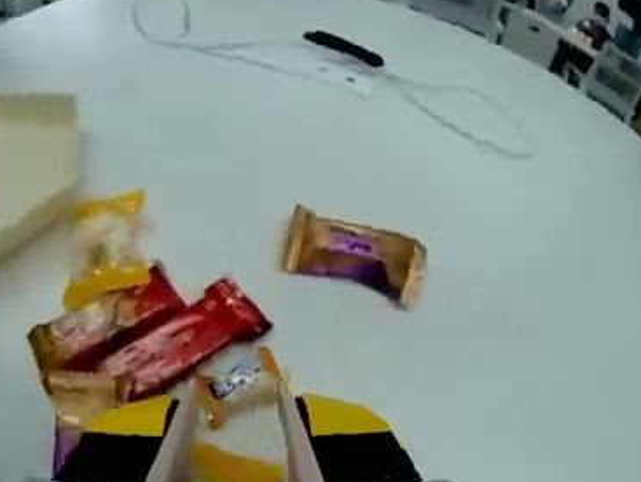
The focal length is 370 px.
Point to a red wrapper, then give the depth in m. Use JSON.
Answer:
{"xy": [182, 337], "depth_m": 0.154}

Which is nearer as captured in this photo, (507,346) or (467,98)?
(507,346)

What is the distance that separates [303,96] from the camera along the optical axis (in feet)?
1.12

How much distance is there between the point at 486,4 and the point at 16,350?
1869 millimetres

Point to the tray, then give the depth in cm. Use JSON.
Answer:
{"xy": [23, 133], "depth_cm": 22.7}

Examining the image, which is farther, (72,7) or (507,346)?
(72,7)

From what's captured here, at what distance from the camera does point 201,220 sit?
8.51 inches

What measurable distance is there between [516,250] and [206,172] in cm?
24.1

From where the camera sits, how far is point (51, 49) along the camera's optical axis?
0.36m

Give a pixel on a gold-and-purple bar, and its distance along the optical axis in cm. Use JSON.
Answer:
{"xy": [355, 257], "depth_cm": 20.5}

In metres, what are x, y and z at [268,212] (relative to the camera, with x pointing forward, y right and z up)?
(0.232, -0.033, 0.018)

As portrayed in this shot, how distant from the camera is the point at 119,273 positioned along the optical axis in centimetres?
15.9

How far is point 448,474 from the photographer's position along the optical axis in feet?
0.49

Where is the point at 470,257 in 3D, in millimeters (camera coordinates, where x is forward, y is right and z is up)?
(246, 107, -12)

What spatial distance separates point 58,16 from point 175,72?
418mm

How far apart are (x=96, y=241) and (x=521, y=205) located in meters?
0.33

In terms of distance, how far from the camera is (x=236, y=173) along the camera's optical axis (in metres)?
0.25

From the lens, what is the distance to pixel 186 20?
1.506ft

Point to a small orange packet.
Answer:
[236, 385]

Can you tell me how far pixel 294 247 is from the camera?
209mm

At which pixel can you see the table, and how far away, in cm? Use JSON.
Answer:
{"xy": [547, 264], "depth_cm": 26.2}

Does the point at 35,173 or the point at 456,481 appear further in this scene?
the point at 35,173
